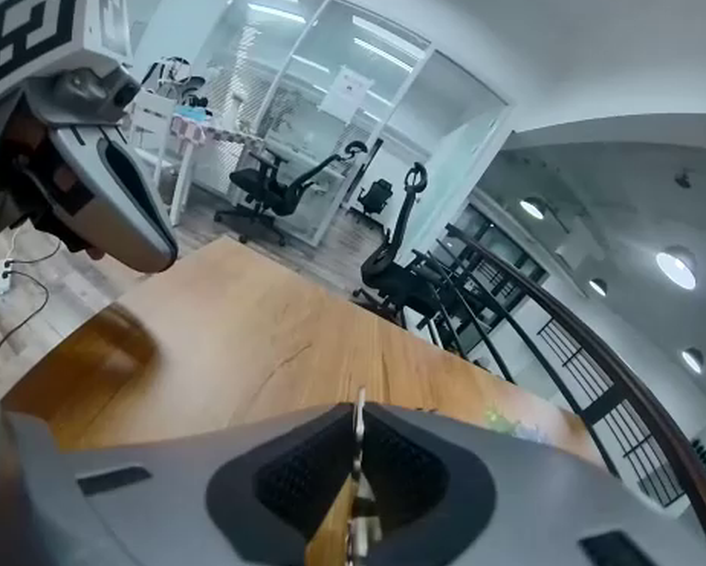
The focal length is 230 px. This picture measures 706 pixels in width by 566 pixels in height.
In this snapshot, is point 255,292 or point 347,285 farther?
point 347,285

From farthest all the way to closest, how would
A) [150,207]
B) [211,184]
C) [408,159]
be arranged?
[408,159] → [211,184] → [150,207]

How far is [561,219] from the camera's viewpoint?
3790mm

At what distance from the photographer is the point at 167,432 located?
10.5 cm

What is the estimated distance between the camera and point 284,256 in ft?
6.931

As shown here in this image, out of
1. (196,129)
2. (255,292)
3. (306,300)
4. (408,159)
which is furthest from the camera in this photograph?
(408,159)

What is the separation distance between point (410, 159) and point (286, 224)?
10.979 feet

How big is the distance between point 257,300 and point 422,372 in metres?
0.222

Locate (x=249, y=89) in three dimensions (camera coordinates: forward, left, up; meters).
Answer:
(1.826, 1.031, 1.926)

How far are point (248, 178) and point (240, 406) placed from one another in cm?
197.9

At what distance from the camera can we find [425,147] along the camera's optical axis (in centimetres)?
428.5

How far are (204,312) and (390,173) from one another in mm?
5136

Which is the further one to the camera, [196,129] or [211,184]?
[211,184]

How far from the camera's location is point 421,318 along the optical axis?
2170 mm

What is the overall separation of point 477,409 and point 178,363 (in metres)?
0.351

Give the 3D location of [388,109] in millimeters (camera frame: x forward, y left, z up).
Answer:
(1843, -322, 1599)

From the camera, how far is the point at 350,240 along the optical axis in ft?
11.456

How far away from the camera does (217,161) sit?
213.8 centimetres

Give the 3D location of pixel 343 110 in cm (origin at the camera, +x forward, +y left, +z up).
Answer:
(185.5, 9.7, 157.7)

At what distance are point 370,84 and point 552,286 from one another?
7.244 m

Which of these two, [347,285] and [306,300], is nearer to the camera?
[306,300]

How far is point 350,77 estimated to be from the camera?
5.586 ft

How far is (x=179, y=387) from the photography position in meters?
0.130
